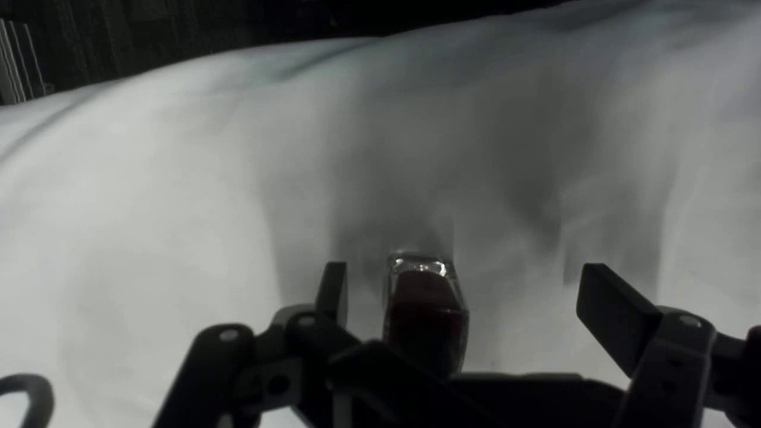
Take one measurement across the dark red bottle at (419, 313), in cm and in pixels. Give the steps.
True span: about 2.7 cm
Endpoints: (385, 311), (468, 317)
Span in the image = sqrt((468 - 385)^2 + (317 - 311)^2) = 83 px
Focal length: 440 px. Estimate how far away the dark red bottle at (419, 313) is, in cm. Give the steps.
Distance from the camera = focal length * true span / span in the image = 440 * 2.7 / 83 = 14.3 cm
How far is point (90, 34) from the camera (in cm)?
108.0
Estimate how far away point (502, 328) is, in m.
0.18
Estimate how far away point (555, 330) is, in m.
0.18
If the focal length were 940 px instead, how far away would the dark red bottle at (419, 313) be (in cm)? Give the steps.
Distance from the camera = focal length * true span / span in the image = 940 * 2.7 / 83 = 30.6 cm
